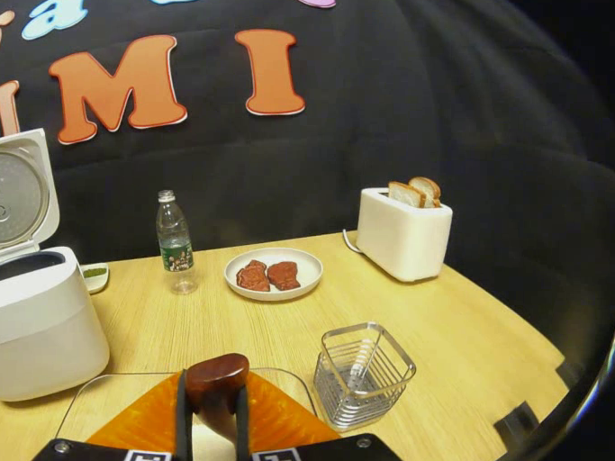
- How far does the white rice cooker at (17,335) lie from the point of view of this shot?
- 6in
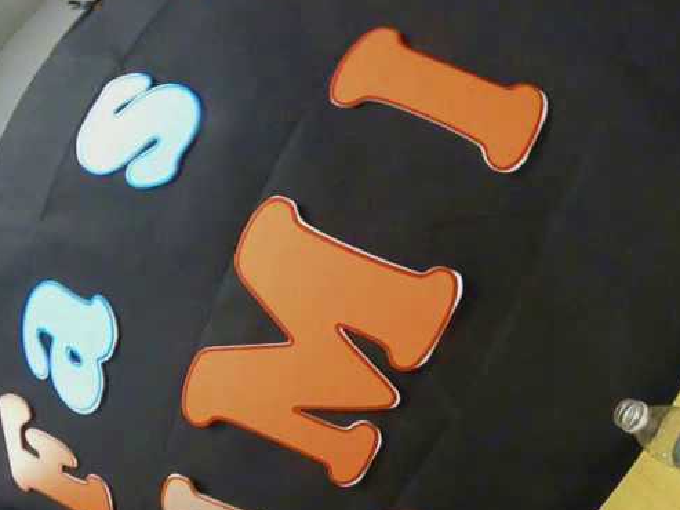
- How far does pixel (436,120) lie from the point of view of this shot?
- 23in
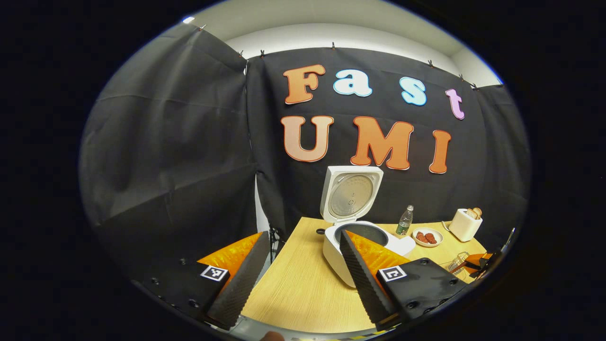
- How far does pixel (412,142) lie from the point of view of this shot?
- 27in
